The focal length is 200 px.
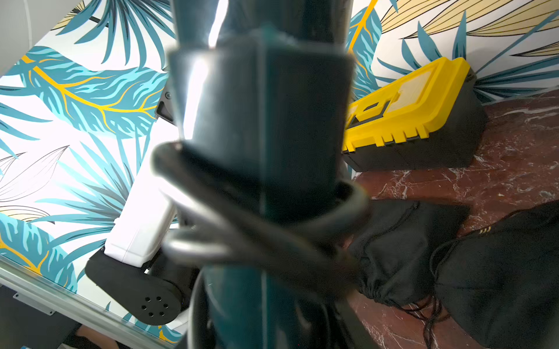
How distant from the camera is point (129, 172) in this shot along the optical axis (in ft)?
1.854

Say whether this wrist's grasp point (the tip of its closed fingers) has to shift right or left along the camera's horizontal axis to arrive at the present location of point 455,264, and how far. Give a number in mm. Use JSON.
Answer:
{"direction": "right", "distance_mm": 250}

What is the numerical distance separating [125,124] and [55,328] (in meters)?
0.602

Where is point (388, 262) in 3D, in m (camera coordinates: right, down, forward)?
(0.203, 0.152, 0.350)

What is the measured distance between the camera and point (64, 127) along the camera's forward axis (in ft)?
1.712

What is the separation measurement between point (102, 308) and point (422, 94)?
3.162 ft

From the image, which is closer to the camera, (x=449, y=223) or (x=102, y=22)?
(x=449, y=223)

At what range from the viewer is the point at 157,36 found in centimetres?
56.0

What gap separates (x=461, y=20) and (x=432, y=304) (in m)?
0.528

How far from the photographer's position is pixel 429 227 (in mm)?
340

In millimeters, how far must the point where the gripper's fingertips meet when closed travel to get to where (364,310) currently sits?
433

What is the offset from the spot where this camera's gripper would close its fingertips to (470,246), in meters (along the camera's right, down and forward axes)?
(0.267, 0.044, 0.172)

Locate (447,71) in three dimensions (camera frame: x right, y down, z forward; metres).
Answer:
(0.345, -0.186, 0.391)

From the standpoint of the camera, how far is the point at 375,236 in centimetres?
39.6

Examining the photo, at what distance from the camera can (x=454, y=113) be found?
0.379m

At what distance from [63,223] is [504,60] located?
1.126m

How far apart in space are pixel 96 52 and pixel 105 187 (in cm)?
34.2

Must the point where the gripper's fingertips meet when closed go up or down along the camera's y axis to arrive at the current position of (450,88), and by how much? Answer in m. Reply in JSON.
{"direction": "up", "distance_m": 0.200}

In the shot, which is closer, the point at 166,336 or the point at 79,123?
the point at 79,123

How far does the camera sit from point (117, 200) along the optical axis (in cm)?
56.2

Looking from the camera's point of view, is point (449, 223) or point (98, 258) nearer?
point (98, 258)

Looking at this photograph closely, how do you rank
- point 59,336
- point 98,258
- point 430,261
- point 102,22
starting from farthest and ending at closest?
point 59,336, point 102,22, point 430,261, point 98,258

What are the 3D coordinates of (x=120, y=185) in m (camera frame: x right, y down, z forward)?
(-0.442, 0.038, 0.562)

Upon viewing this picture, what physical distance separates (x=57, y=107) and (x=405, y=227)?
869 mm

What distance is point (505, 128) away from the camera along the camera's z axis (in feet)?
1.331

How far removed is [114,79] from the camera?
0.542 metres

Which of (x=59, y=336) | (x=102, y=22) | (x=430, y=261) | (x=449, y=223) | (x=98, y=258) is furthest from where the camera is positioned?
(x=59, y=336)
